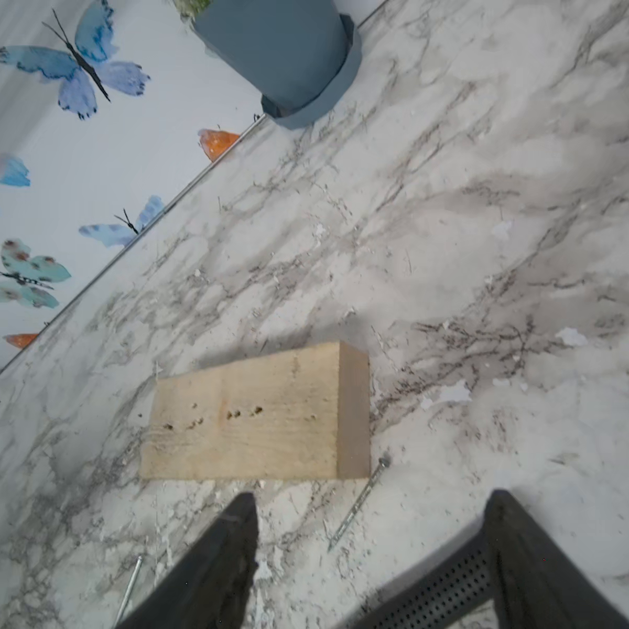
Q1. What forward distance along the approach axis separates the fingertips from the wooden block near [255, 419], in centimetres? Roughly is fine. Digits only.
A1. 13

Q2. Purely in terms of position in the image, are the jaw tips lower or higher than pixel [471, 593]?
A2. higher

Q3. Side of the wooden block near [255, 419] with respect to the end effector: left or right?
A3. left

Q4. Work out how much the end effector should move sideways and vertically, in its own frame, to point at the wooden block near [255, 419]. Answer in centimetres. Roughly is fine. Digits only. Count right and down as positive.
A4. [-8, 8]

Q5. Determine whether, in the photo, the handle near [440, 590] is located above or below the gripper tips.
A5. below

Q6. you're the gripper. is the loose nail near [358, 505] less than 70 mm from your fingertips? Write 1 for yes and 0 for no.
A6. 0

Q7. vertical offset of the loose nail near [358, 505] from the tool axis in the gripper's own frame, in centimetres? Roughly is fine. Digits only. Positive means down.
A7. 12

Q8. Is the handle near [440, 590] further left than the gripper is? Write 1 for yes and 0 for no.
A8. 0

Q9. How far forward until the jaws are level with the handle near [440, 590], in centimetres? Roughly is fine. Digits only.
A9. 4

